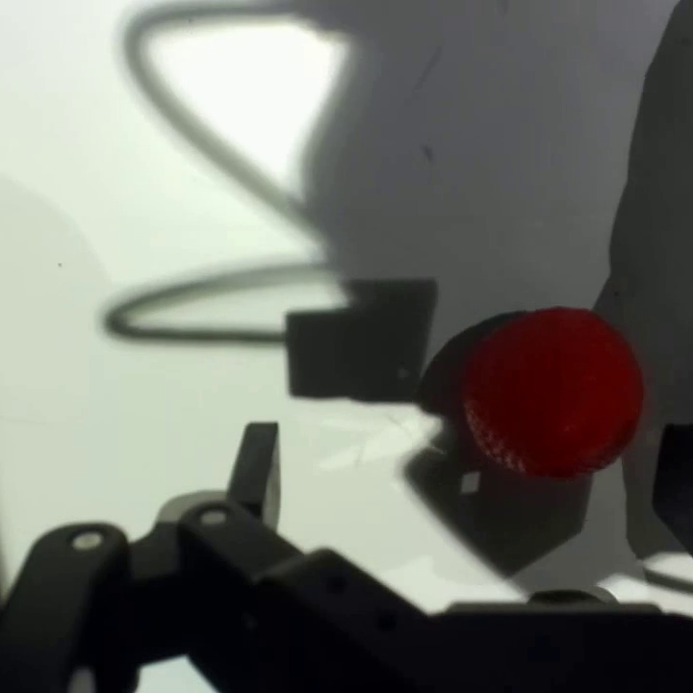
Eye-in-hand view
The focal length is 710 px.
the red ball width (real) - 1.8 inches
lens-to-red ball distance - 6.7 inches
